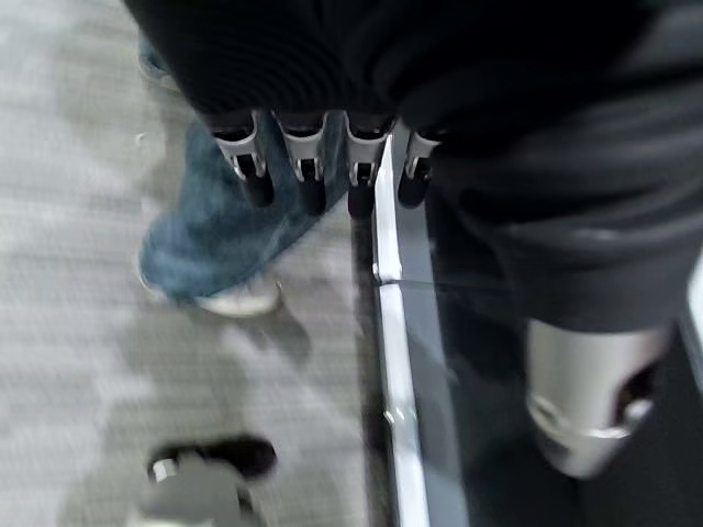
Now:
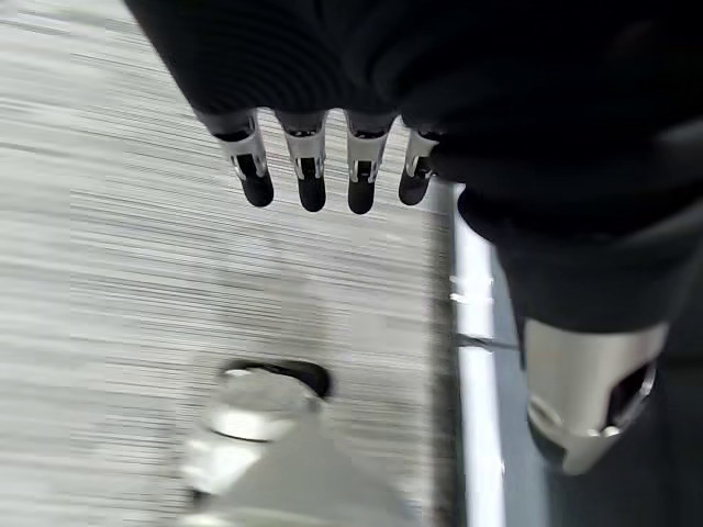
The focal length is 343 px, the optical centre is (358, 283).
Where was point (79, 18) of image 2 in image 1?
out of view
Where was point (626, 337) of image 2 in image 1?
on the gripper
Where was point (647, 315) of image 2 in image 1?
on the gripper
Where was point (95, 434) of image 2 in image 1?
[35, 392]
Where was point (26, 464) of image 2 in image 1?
out of view
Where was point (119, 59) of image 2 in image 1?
[47, 17]
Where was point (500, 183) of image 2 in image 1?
on the gripper
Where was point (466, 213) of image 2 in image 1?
on the gripper
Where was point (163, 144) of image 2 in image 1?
[97, 104]
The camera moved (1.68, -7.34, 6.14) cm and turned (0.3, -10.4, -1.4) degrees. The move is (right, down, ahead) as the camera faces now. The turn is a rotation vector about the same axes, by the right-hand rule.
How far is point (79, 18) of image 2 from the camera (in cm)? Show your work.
Same point in image 1: out of view, so can't triangulate
Depth ~ 67.3 cm
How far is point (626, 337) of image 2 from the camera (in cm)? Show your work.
Same point in image 1: it moves with the camera, so can't triangulate
Depth ~ 5.7 cm
